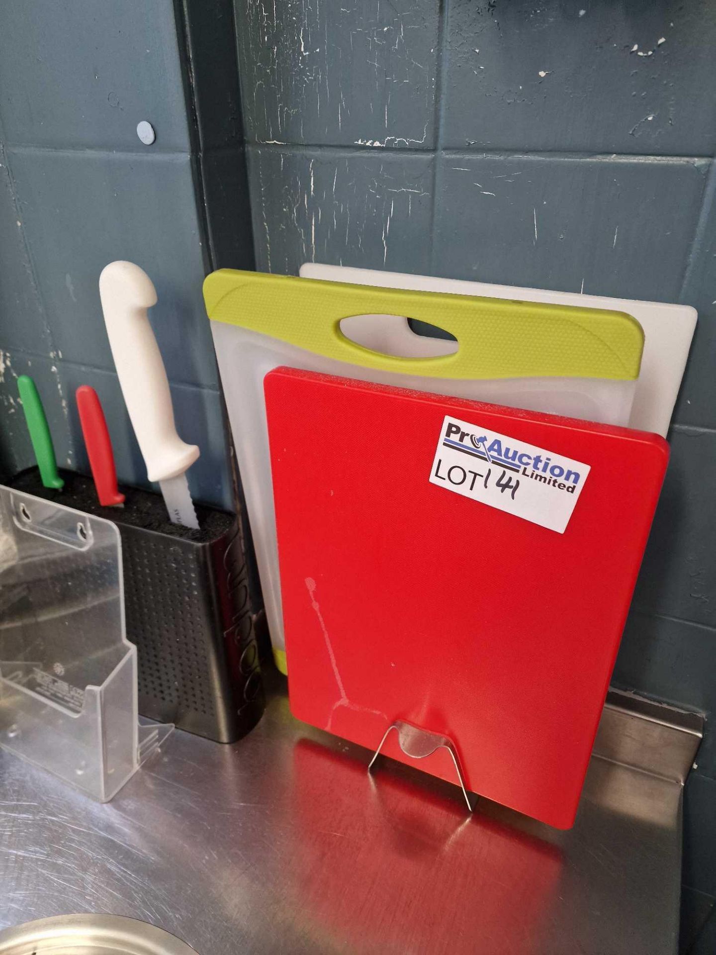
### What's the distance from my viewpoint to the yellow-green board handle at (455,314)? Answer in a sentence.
The distance between the camera and the yellow-green board handle at (455,314) comes out to 48.6 cm.

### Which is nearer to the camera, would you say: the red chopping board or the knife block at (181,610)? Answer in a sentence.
Depth-wise, of the red chopping board and the knife block at (181,610), the nearer is the red chopping board.

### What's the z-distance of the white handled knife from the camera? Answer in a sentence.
The white handled knife lies at roughly 56.6 cm from the camera.

